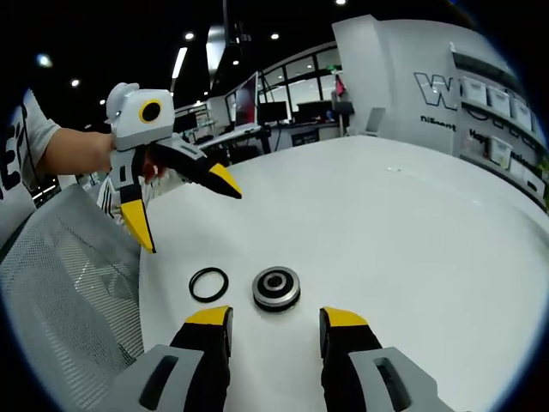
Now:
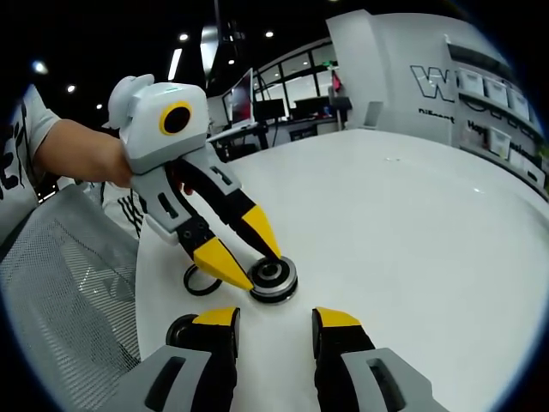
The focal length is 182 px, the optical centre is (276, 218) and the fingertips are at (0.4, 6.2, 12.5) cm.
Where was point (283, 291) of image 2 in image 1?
[287, 301]
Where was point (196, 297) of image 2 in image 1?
[201, 304]
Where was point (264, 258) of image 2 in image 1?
[269, 269]
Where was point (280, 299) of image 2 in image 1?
[283, 308]
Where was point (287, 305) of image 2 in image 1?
[290, 313]
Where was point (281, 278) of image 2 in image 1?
[285, 289]
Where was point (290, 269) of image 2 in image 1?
[294, 281]
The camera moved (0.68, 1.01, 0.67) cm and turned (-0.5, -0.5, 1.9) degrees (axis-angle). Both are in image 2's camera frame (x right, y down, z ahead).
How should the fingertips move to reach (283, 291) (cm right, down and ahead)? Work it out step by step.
In image 1: (287, 301)
Lens distortion: small
Corrected for the turn = (287, 301) rotated by (0.5, 0.5, -1.9) degrees = (291, 299)
Disparity in x = 291 − 283 = 8 px, too small to triangulate
Depth by eye ≈ 12.8 cm
Right of the camera ≈ 0.5 cm
Down from the camera ≈ 5.5 cm
From the fingertips = (right, down, depth) − fingertips = (0.5, 5.5, 12.8) − (0.4, 6.2, 12.5) = (0.1, -0.7, 0.3) cm
If I closed now, would that point be between the fingertips? yes
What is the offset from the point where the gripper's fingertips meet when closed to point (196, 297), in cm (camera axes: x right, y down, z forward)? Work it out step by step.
In image 1: (201, 304)
Lens distortion: too large to triangulate
Depth by eye ≈ 15.1 cm
Right of the camera ≈ -7.7 cm
Down from the camera ≈ 7.6 cm
From the fingertips = (right, down, depth) − fingertips = (-7.7, 7.6, 15.1) − (0.4, 6.2, 12.5) = (-8.1, 1.4, 2.6) cm
If I closed now, would that point be between the fingertips? no
